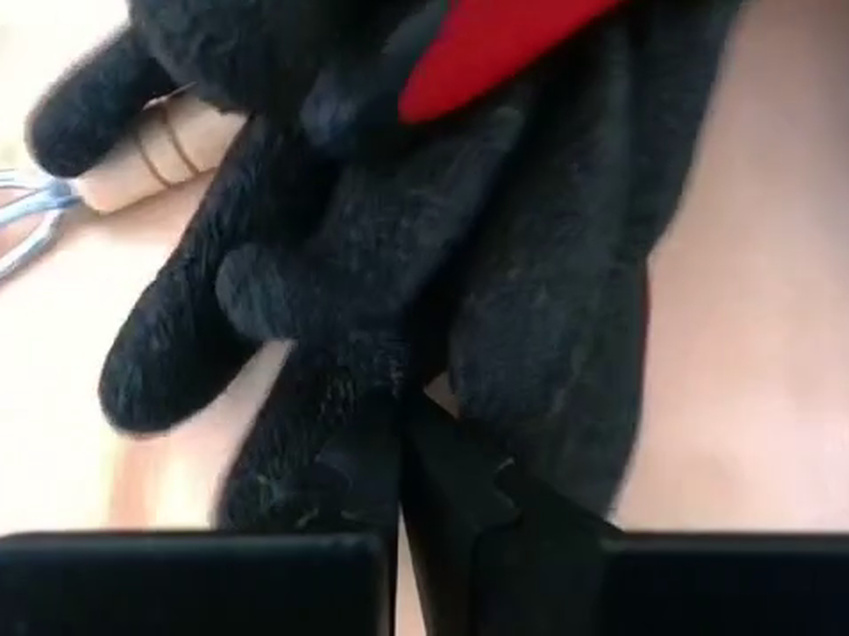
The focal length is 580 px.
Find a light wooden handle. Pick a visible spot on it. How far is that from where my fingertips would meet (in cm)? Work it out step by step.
Where the fingertips would meet: pixel (399, 422), depth ≈ 11.0 cm
Light wooden handle: pixel (176, 144), depth ≈ 12.0 cm
Forward = object depth − fingertip depth = 12.0 − 11.0 = 1.0 cm
Right of the fingertips ≈ -4.6 cm
Down from the fingertips ≈ -5.6 cm
Total distance = √(forward² + right² + down²) = √(1.0² + (-4.6)² + (-5.6)²) = 7.3 cm
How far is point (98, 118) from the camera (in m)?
0.112
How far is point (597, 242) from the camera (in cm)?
8.8
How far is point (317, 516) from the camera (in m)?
0.062
